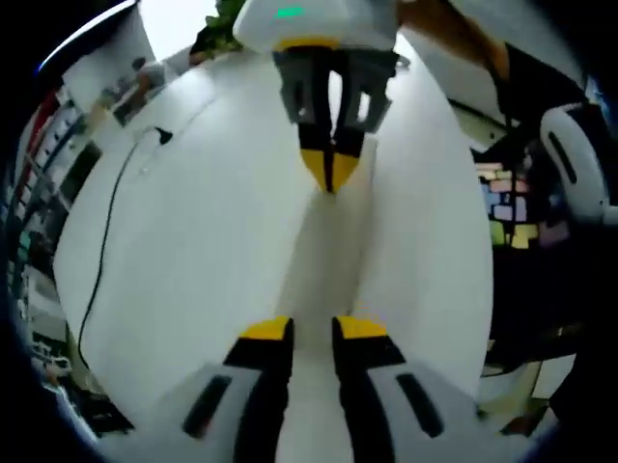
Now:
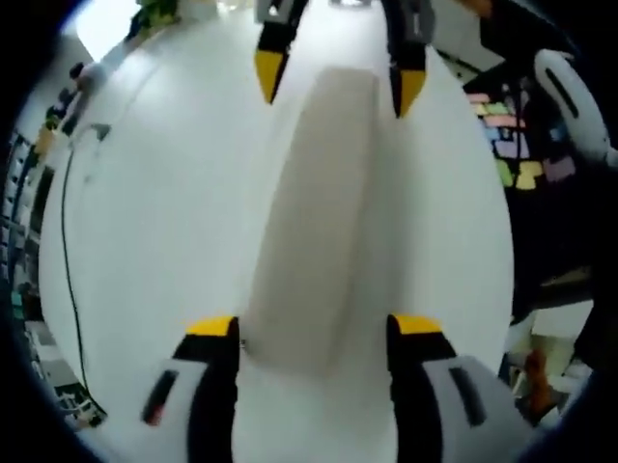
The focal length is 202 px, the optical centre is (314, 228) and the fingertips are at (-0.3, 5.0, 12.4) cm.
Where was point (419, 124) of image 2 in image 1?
[418, 182]
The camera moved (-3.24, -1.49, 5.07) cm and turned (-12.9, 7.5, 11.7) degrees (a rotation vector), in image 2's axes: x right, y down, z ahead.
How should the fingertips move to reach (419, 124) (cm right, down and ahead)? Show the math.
Same point in image 1: (418, 182)
Lens distortion: too large to triangulate
Depth by eye ≈ 15.7 cm
Right of the camera ≈ 10.2 cm
Down from the camera ≈ -10.0 cm
From the fingertips = (right, down, depth) - fingertips = (10.2, -10.0, 15.7) - (-0.3, 5.0, 12.4) = (10.5, -15.0, 3.3) cm
If I closed now, would that point be between the fingertips? no
